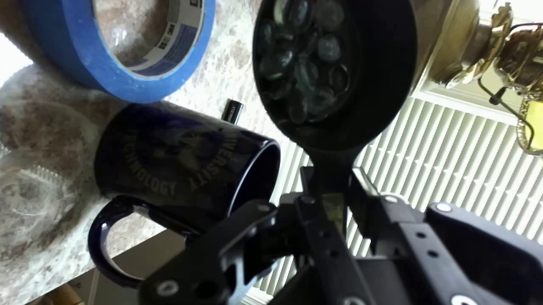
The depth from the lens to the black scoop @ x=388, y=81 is 138 millimetres.
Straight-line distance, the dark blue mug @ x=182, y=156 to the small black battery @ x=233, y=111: 160 millimetres.
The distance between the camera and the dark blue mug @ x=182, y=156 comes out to 175 millimetres.
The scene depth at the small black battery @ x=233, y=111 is 328 millimetres.
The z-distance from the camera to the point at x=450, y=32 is 280 millimetres.
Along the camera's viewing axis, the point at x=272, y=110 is 154 millimetres out.
